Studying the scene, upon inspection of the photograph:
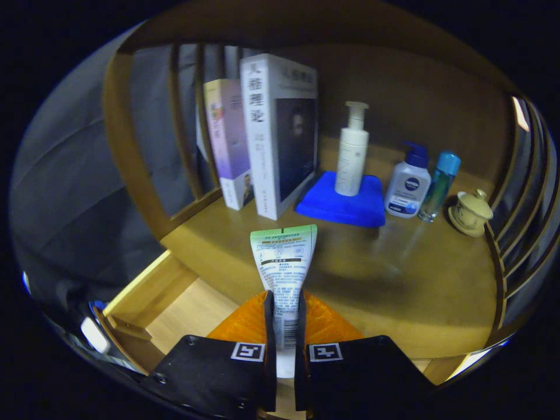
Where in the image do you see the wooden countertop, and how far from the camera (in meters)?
(406, 280), 0.174 meters

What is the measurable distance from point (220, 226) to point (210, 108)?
7.69 inches

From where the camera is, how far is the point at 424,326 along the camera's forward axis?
118mm

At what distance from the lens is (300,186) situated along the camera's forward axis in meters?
0.316

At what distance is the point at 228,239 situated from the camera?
0.256m

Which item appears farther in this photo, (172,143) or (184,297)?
(172,143)

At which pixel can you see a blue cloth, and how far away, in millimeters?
(345, 205), 268 millimeters

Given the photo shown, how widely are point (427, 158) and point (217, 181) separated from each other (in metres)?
0.343

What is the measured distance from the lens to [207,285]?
0.992ft

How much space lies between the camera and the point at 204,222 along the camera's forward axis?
28.8cm

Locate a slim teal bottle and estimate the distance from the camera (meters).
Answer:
[439, 184], 0.207 meters

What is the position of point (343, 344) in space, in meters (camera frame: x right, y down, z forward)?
(0.027, 0.067, 0.059)

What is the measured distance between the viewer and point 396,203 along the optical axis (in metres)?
0.256

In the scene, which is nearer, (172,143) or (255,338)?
(255,338)

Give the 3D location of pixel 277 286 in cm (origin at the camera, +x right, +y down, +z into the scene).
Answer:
(-0.3, 6.6, 13.3)

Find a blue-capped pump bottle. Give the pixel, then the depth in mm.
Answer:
(408,186), 230 mm

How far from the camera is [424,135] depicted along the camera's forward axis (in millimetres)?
243

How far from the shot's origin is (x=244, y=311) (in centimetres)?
10.6

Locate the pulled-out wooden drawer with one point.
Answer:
(186,308)

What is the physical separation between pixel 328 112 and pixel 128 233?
88.0cm

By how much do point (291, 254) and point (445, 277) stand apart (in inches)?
8.49

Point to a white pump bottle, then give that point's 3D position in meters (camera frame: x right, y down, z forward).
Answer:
(351, 152), at (0.103, -0.098, 0.255)
